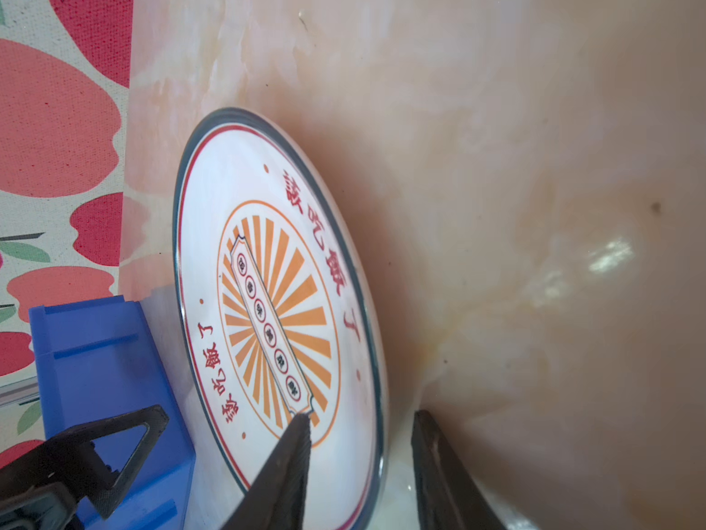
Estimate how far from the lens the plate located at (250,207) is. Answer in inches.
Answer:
5.7
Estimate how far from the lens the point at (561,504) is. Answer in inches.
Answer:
2.8
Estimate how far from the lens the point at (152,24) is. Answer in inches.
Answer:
8.8
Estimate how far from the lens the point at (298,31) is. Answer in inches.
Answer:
4.4
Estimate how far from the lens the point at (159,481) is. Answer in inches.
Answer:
11.3
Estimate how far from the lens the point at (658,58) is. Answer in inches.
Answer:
1.9
